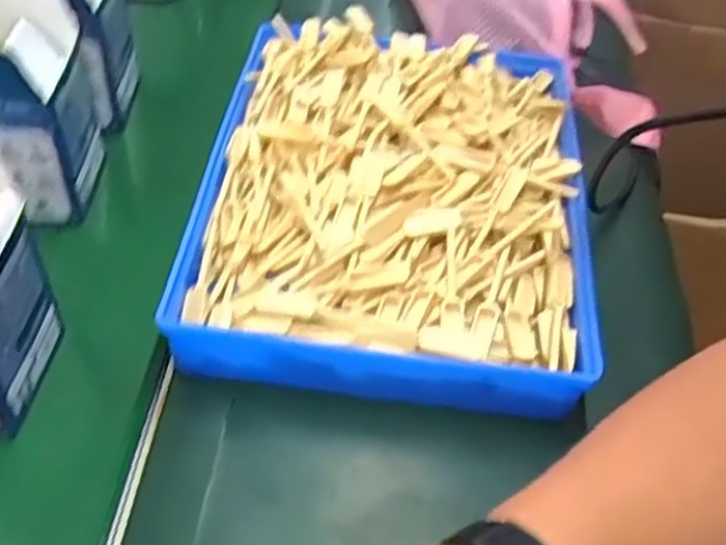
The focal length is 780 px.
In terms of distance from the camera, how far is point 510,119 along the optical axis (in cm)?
56.2

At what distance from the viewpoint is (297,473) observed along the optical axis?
384mm

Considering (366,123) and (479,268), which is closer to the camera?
(479,268)

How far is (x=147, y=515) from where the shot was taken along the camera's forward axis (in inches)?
14.57

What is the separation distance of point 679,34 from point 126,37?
720mm

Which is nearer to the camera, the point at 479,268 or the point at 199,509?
the point at 199,509

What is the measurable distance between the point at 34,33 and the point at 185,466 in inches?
11.27

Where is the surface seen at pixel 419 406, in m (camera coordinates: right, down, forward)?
(0.031, 0.075, 0.424)

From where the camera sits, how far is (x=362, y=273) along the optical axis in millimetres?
452

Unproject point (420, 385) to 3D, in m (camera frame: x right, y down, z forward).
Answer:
(0.030, 0.062, 0.414)

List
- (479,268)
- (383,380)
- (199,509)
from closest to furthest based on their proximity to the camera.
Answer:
(199,509) → (383,380) → (479,268)

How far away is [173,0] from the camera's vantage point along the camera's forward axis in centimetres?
76.4

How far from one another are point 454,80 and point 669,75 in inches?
24.44

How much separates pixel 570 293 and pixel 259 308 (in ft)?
0.584

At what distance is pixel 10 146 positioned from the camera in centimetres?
47.4

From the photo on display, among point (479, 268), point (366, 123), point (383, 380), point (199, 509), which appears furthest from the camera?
point (366, 123)

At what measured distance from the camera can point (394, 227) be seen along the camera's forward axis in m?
0.479

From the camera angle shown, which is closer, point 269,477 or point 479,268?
point 269,477

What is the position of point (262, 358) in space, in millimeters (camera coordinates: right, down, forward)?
(-53, 46, 406)

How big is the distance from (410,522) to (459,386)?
7.8 centimetres

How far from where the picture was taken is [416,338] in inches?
16.85

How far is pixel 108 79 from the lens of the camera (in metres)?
0.570

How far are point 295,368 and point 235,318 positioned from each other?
2.15 inches
